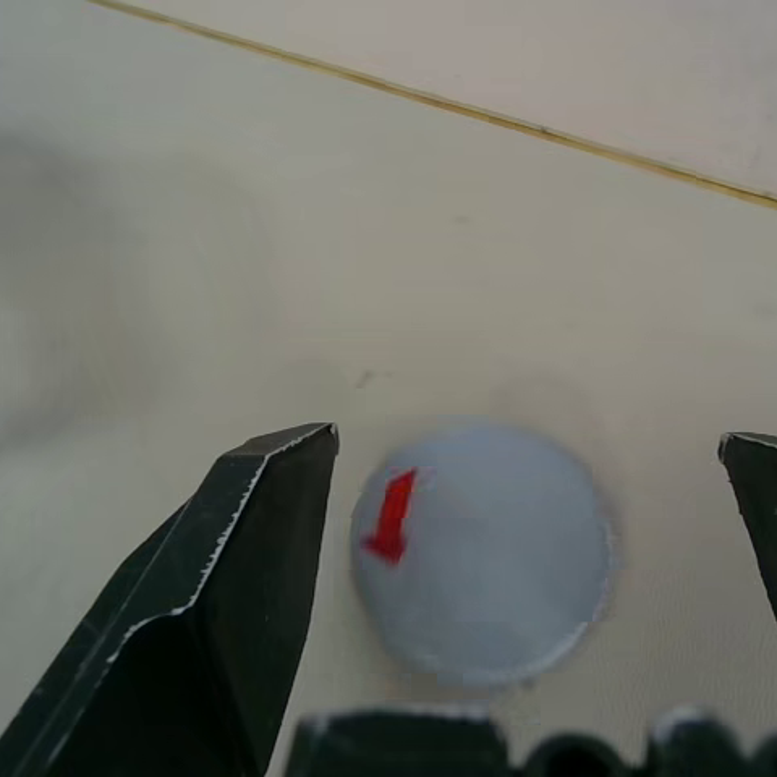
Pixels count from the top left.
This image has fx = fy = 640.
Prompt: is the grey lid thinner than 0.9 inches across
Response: no

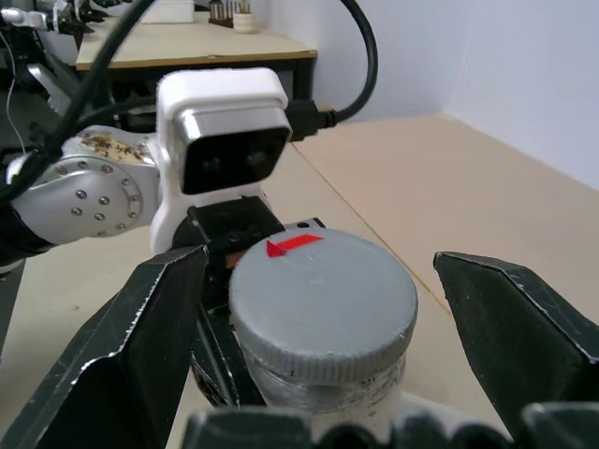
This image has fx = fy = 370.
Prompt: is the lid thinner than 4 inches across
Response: yes

